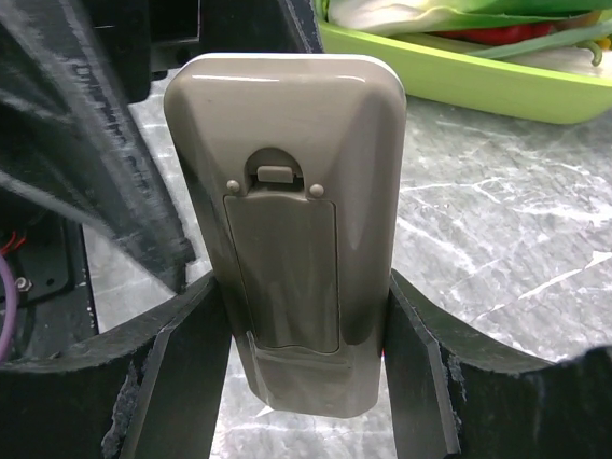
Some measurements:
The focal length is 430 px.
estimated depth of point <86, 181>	0.09m
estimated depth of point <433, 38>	0.41m
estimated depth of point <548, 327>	0.33m
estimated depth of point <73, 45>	0.08m
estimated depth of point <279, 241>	0.10m
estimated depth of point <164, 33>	0.15m
